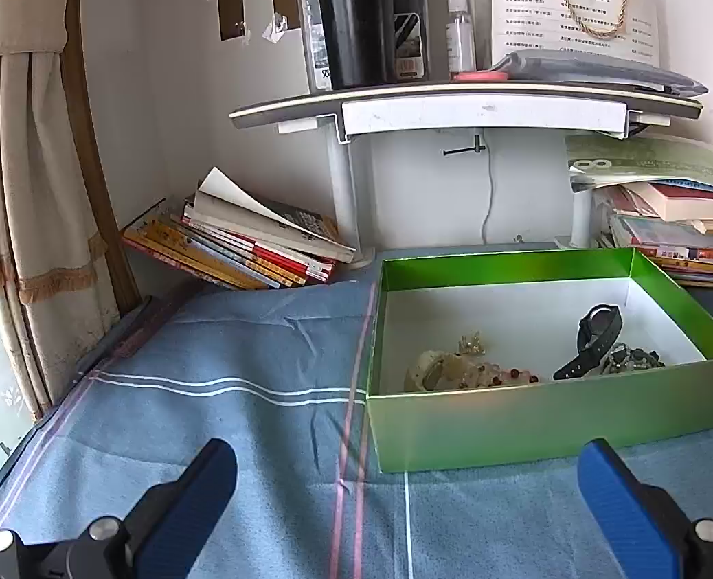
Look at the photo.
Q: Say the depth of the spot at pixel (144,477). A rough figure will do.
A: ~29 centimeters
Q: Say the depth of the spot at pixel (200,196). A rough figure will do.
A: ~49 centimeters
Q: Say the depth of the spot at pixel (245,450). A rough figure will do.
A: ~30 centimeters
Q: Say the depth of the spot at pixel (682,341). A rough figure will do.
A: ~29 centimeters
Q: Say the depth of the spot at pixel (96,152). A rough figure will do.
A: ~46 centimeters
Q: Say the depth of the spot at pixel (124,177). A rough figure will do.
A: ~54 centimeters
